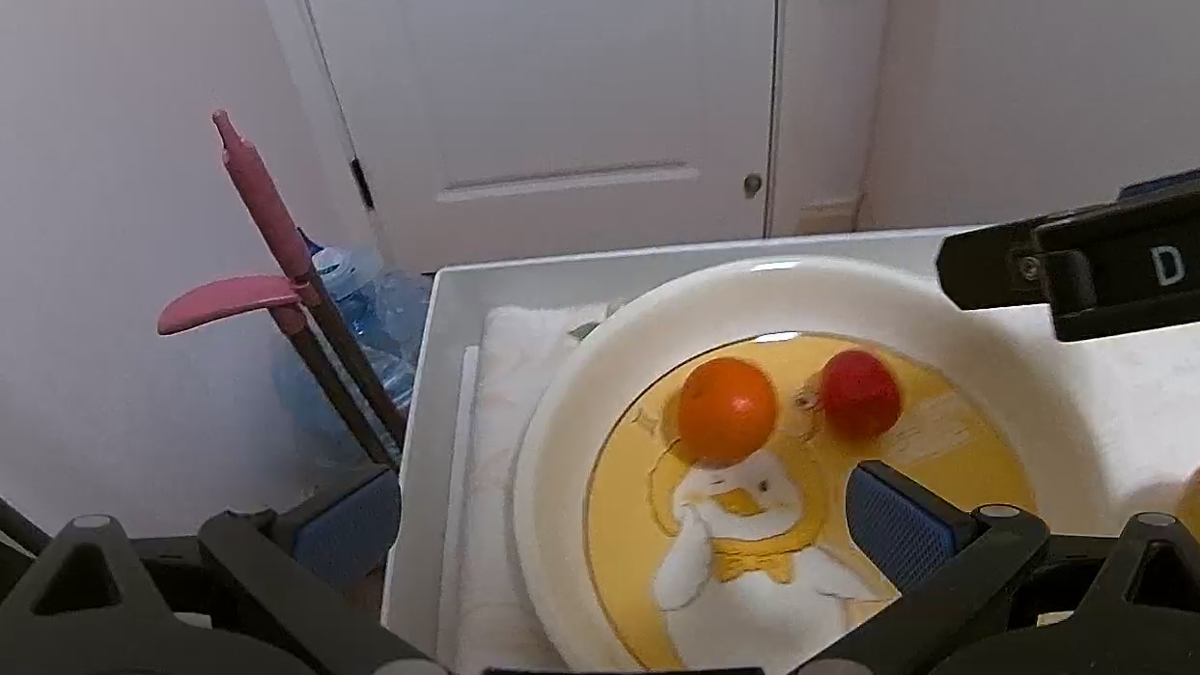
<question>If a grasp were aimed at the exact centre of this view, on which side of the gripper would the red fruit at (861, 398) be, left or right?</question>
<answer>right</answer>
<question>Which side edge, right or left, could the red fruit at (861, 398) reach with the shorter sideways trip?</question>
<answer>right</answer>
